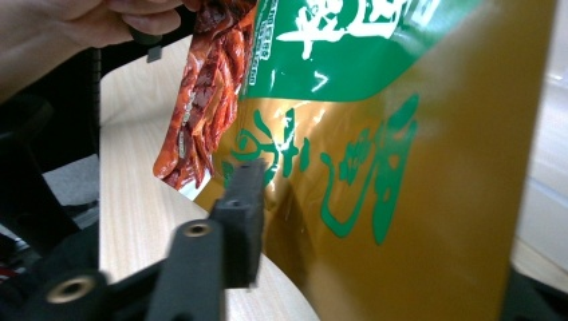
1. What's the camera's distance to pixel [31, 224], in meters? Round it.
0.38 meters.
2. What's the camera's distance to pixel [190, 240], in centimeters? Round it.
7 centimeters.
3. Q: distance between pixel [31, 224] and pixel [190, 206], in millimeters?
308 millimeters.
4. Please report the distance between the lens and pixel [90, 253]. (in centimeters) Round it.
30 centimeters.
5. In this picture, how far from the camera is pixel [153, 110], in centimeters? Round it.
33 centimeters.
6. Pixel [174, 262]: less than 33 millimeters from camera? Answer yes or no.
No.
